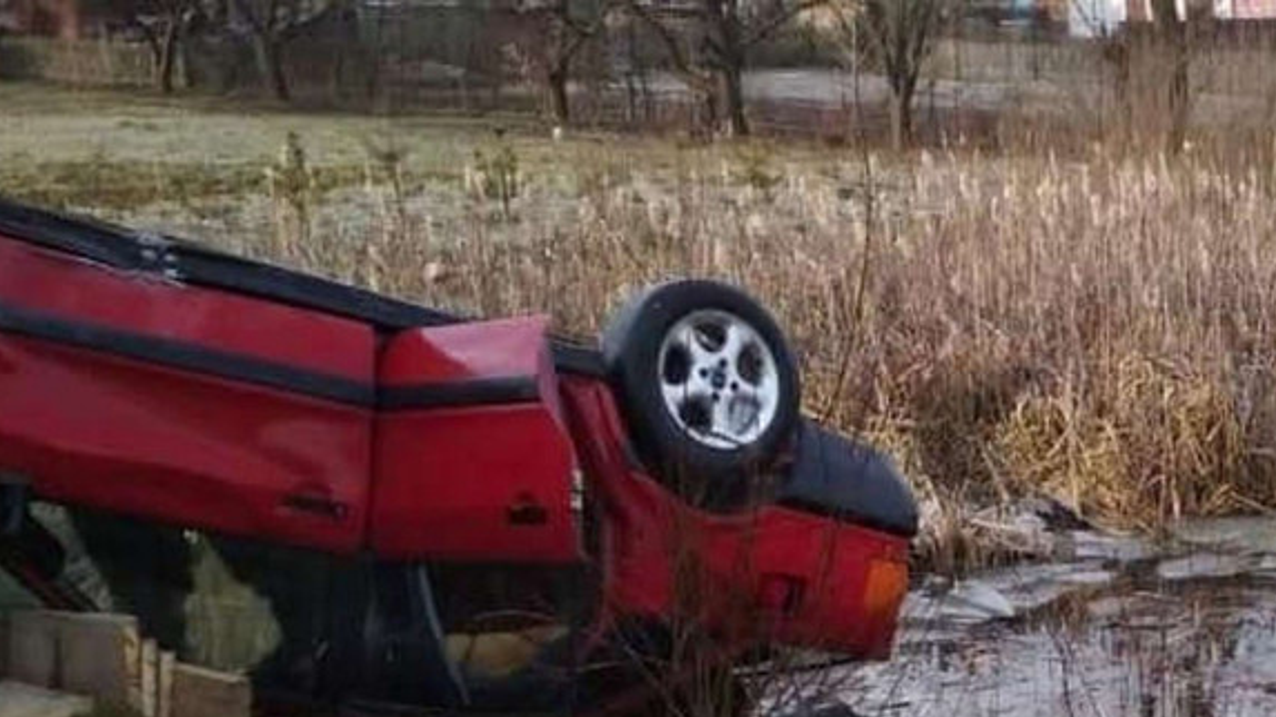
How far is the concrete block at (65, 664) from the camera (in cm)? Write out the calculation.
Opposite edges: (7, 656), (139, 656)
Physical size ~ 34.5 cm
Apparent size = 139 - 7 = 132 px
Focal length ~ 2730 px
Depth = focal length * physical size / apparent size = 2730 * 34.5 / 132 = 713.5 cm
